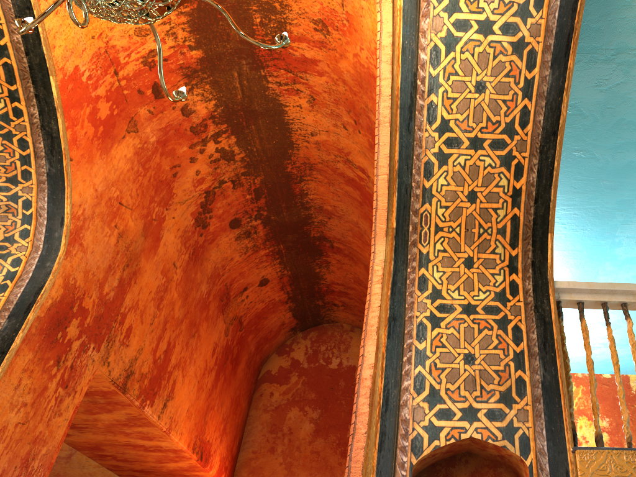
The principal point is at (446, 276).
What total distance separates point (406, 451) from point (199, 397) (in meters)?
3.72

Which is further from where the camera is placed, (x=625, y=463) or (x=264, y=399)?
(x=264, y=399)

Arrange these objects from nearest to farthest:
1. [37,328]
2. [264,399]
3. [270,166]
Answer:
1. [37,328]
2. [270,166]
3. [264,399]

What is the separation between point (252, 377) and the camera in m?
7.41

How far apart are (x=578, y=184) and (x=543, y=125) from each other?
1368 mm

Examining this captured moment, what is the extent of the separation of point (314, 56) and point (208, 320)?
3039mm

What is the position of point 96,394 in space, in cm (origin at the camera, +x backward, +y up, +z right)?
(-421, -94, -276)

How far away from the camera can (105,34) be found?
11.9 feet

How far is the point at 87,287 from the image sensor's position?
3.66 metres

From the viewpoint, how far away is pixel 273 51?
4.52 m

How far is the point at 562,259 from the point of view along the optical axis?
5.59m

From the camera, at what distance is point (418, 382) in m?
3.07

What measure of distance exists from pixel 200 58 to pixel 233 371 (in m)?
3.83

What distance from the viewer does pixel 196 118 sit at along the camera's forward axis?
4623 millimetres

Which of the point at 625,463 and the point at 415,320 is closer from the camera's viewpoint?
the point at 625,463

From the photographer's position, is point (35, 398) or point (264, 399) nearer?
point (35, 398)

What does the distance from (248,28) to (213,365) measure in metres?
3.60

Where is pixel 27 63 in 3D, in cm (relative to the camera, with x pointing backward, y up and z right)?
(-323, 130, -257)

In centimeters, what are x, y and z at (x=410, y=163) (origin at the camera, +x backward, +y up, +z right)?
(-350, 75, -25)

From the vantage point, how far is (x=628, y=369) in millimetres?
7751

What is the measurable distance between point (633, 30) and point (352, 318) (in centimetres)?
573

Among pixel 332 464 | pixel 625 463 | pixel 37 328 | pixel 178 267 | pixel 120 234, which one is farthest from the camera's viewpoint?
pixel 332 464

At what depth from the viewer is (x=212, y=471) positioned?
241 inches
